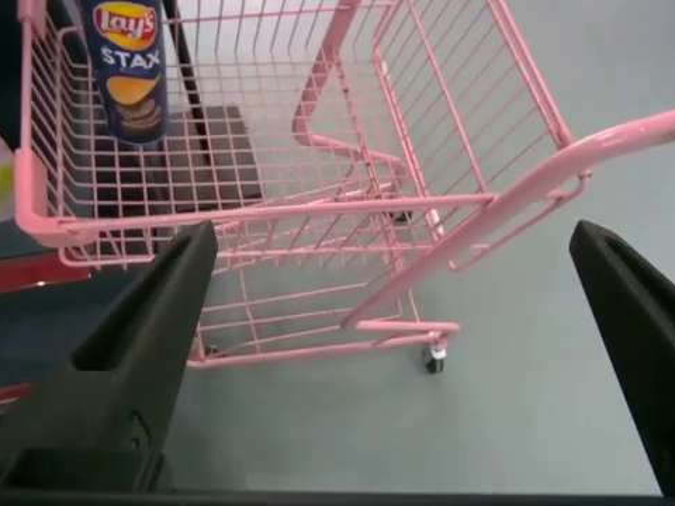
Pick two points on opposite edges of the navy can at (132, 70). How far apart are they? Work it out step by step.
Real span ≈ 6.3 cm
Opposite edges: (94, 73), (163, 68)
Span in pixels = √((163 - 94)² + (73 - 68)²) = 69 px
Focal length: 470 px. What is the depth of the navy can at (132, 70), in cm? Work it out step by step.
Depth = focal length × real span / span in pixels = 470 × 6.3 / 69 = 42.9 cm
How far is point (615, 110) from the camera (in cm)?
158.4
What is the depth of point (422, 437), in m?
1.069
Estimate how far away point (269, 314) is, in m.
1.070
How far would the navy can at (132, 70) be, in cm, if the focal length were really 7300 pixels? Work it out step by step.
Depth = focal length × real span / span in pixels = 7300 × 6.3 / 69 = 666.5 cm
